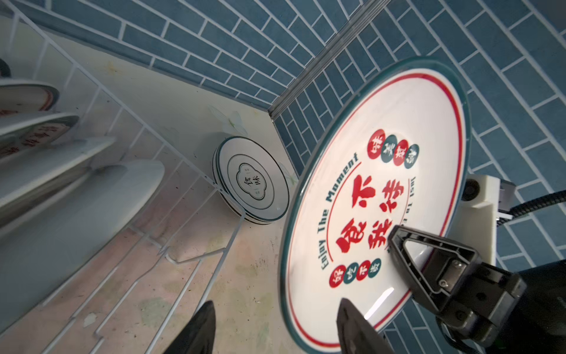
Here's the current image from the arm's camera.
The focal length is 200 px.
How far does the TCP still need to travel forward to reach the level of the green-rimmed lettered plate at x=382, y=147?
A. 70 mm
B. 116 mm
A.
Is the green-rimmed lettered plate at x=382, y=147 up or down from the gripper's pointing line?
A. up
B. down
A.
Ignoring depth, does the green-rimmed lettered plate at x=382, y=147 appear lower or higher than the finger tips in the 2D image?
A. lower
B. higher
B.
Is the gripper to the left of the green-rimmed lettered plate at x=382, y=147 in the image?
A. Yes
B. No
A.
